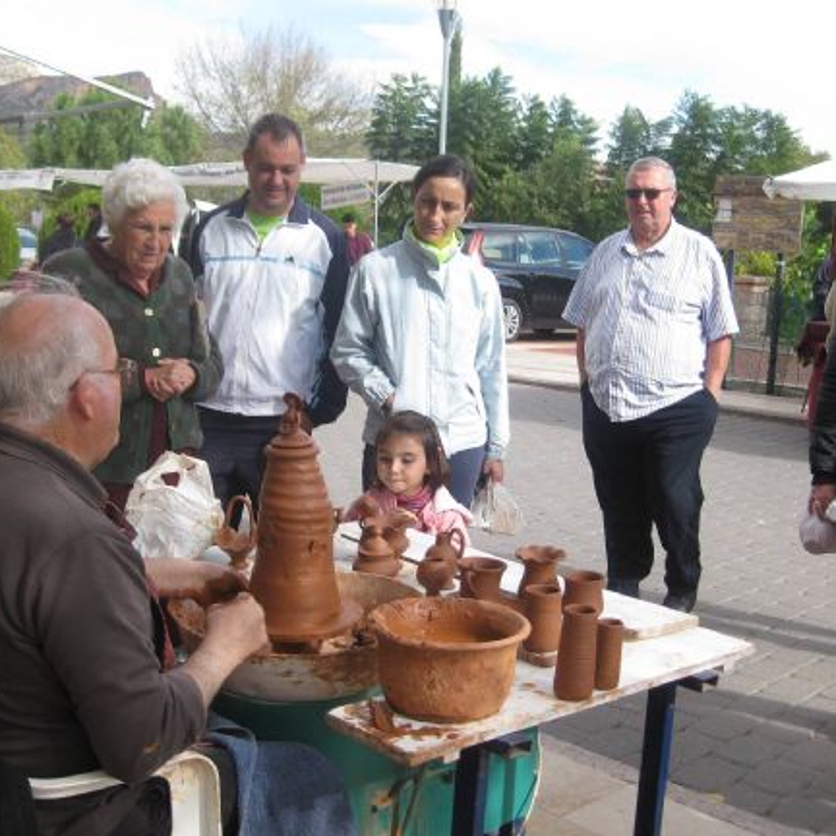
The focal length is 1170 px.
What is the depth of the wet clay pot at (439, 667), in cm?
204.5
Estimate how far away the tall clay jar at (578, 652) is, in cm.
220.7
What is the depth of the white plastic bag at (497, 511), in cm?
406.6
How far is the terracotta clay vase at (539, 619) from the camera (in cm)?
242.0
